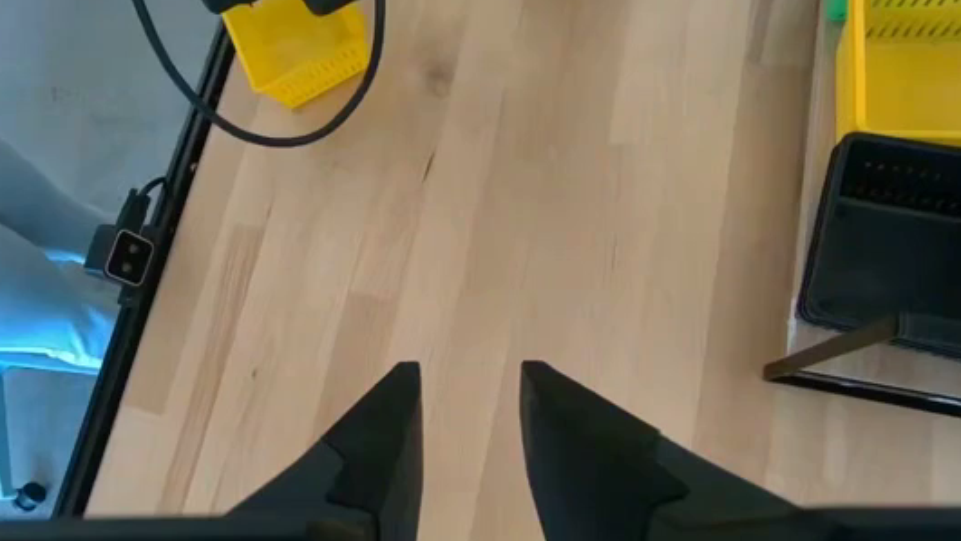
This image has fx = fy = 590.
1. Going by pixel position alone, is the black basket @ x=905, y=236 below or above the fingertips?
above
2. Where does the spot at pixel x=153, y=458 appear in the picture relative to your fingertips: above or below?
below
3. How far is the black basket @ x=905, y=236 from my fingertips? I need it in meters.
0.400 meters
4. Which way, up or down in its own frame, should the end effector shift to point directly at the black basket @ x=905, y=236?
down
